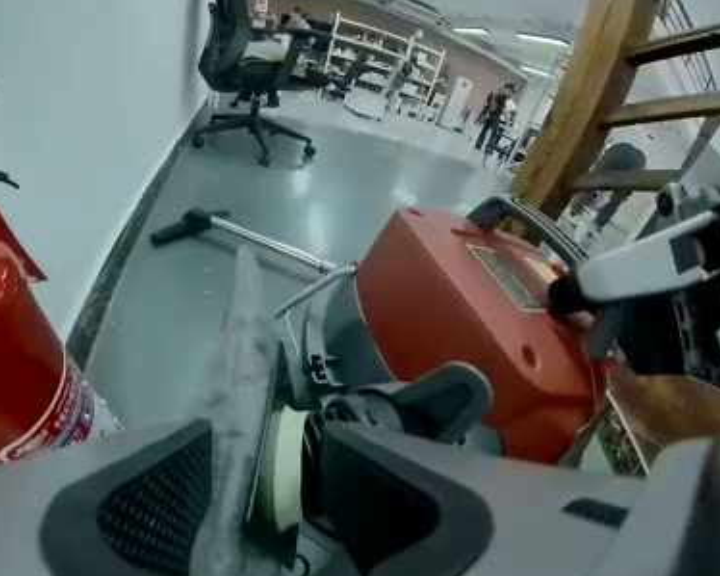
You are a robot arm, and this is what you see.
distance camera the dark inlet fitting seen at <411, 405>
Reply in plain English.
138 millimeters.
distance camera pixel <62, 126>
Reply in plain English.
239 millimeters.
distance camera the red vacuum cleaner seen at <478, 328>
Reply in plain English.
144 millimeters.
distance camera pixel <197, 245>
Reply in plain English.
714 millimeters.
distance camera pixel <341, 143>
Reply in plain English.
2032 millimeters.
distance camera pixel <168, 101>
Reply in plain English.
782 millimeters.
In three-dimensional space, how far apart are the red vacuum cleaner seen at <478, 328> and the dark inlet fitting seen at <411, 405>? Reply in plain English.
roughly 49 millimeters
